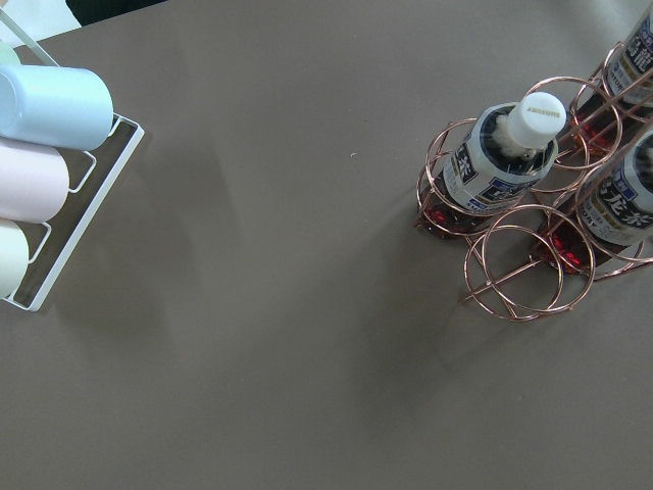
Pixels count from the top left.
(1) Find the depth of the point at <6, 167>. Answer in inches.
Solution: Close to 15.4 inches.
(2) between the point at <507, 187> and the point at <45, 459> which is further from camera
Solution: Probably the point at <45, 459>.
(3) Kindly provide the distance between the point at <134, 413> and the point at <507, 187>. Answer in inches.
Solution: They're about 15.4 inches apart.
